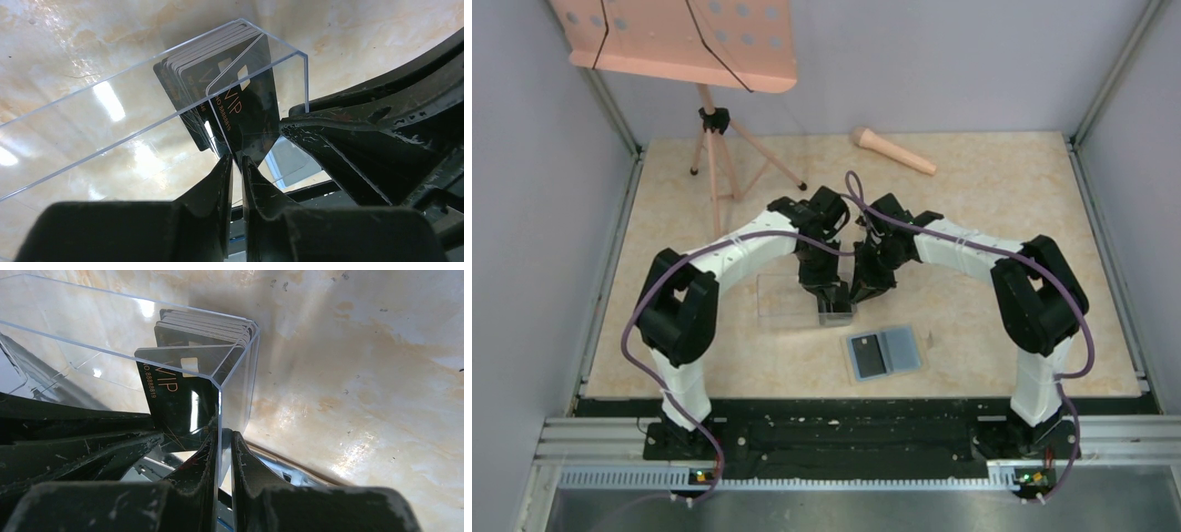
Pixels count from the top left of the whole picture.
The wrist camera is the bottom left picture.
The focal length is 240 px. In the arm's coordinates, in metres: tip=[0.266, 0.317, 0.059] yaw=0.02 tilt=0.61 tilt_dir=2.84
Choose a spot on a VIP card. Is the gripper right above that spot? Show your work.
VIP card: pixel (175, 401)
Spot straight below the gripper: (247, 411)
Error right in the picture ≈ -0.024 m
Error up in the picture ≈ 0.026 m
Picture right, in the arm's axes = (cos(yaw), sin(yaw)) = (cos(0.02), sin(0.02)) = (1.000, 0.020)
Picture up, in the arm's axes = (-sin(yaw), cos(yaw)) = (-0.020, 1.000)
Move = error right × picture right + error up × picture up = -0.024 × (1.000, 0.020) + 0.026 × (-0.020, 1.000) = (-0.025, 0.026) m
New position = tip + move = (0.266, 0.317) + (-0.025, 0.026) = (0.241, 0.343) m
Length of the move = √((-0.025)² + 0.026²) = 0.036 m
Lined up (within 0.02 m)? 0.036 ≥ 0.02, so no
